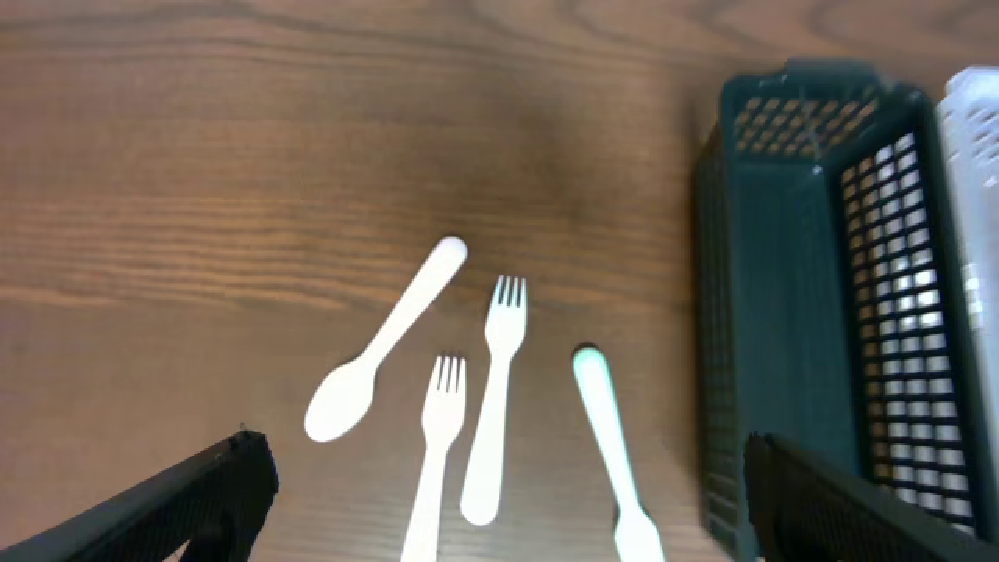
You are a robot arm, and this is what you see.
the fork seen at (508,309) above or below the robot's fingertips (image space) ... above
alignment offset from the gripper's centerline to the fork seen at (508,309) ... right: 0.004 m; down: 0.096 m
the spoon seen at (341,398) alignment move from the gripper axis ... left: 0.105 m; down: 0.142 m
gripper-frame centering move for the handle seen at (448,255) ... left: 0.037 m; down: 0.067 m
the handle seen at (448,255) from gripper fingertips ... 0.266 m
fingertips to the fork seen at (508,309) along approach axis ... 0.228 m
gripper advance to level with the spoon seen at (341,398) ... 0.192 m
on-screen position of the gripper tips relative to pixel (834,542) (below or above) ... above
